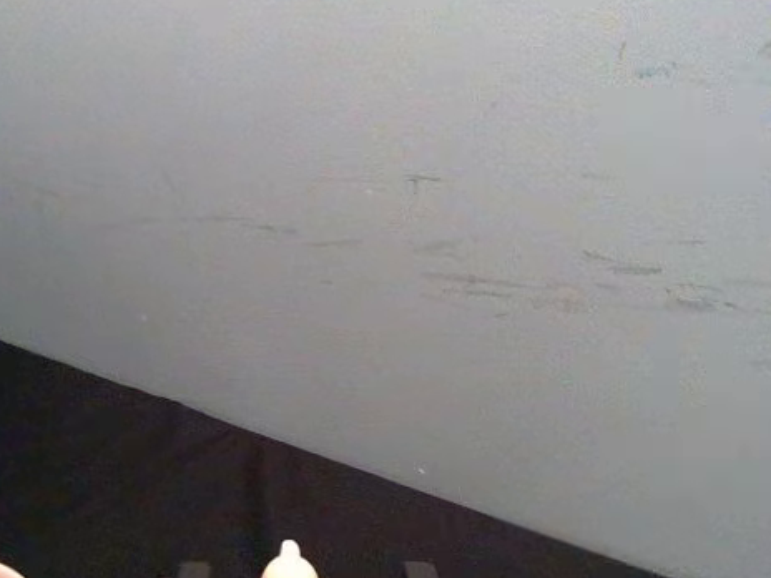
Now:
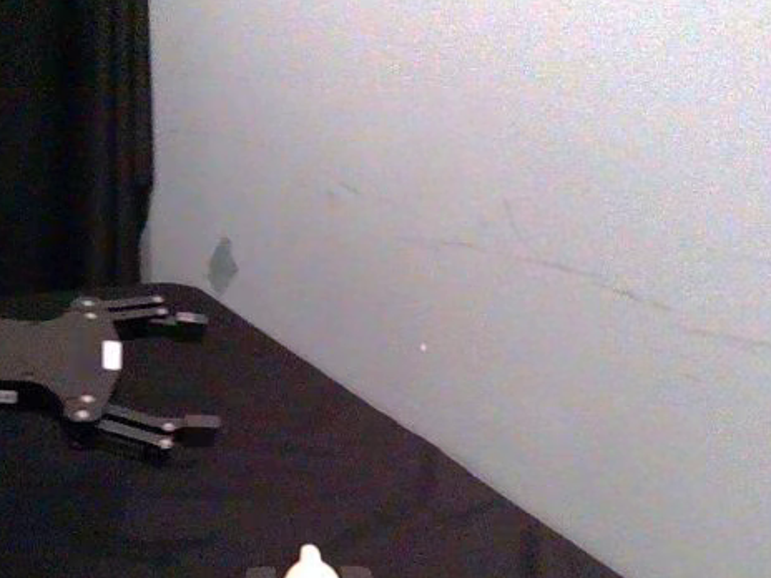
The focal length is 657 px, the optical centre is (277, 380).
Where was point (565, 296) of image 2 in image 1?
[229, 241]
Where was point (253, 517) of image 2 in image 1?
[2, 502]
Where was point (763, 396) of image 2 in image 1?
[373, 282]
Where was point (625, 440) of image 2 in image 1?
[303, 349]
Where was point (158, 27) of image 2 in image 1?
out of view
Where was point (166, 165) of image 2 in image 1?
out of view
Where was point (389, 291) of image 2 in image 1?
[105, 276]
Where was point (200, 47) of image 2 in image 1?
out of view
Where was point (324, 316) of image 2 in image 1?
[62, 315]
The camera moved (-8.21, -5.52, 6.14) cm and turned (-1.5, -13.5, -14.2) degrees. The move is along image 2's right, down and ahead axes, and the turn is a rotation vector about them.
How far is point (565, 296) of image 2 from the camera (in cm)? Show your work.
In image 1: (229, 241)
Lens distortion: small
Corrected for the turn = (229, 241) rotated by (1.5, 13.5, 14.2) degrees = (422, 232)
Disparity in x = 422 − 565 = -143 px
Pixels from centre = 422 − 277 = 145 px
Depth = (focal length × move right − pixels from centre × move ahead) / disparity = (657 × (-8.21) − 145 × 6.14) / (-143) = (-5393.97 − 890.3) / (-143) = -6284.27 / (-143) = 43.9 cm
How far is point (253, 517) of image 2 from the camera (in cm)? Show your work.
In image 1: (2, 502)
Lens distortion: small
Corrected for the turn = (2, 502) rotated by (1.5, 13.5, 14.2) degrees = (152, 429)
Disparity in x = 152 − 253 = -101 px
Pixels from centre = 152 − 277 = -125 px
Depth = (focal length × move right − pixels from centre × move ahead) / disparity = (657 × (-8.21) − (-125) × 6.14) / (-101) = (-5393.97 − (-767.5)) / (-101) = -4626.47 / (-101) = 45.8 cm
